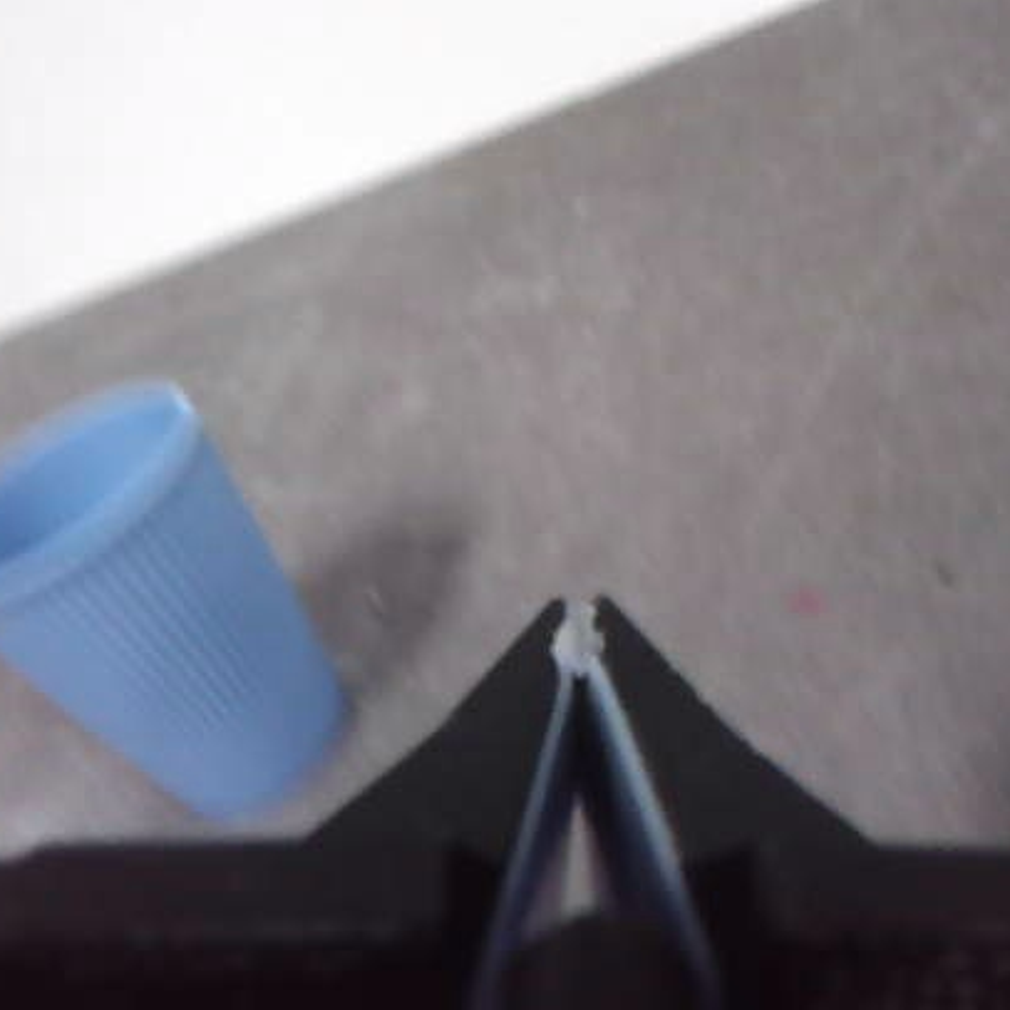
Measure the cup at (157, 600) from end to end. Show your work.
Physical size ≈ 12.8 cm
Edge pixels: (13, 446), (312, 765)
Size in the image = sqrt((312 - 13)^2 + (765 - 446)^2) = 437 px
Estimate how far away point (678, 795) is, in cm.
8.6
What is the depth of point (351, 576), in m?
0.39
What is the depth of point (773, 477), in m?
0.34
